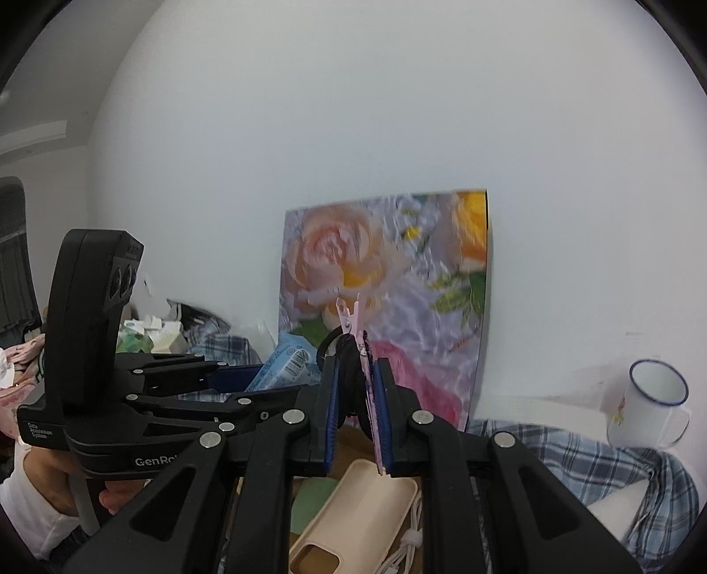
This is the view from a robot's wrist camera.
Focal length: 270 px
Could you estimate how far the beige phone case at x=358, y=517 is from the camera? No need to be exact.
Answer:
~19 cm
The spot at pixel x=199, y=365 is how far from the camera? No need to be exact.
Answer:
~16 cm
is the spot at pixel x=407, y=481 further away than 10 cm from cam
(Y/N)
Answer:
Y
Measure the straight-line distance from the spot at pixel x=407, y=481 to the beige phone case at x=358, y=517. No need to be exact.
Answer:
~6 cm
How far away does the spot at pixel x=564, y=233 sit from the point where this was shot? No need to be exact.
Answer:
~26 cm
Tell me how far into the scene the spot at pixel x=537, y=285 sits, measured from the camera. No need to be exact.
Answer:
~30 cm
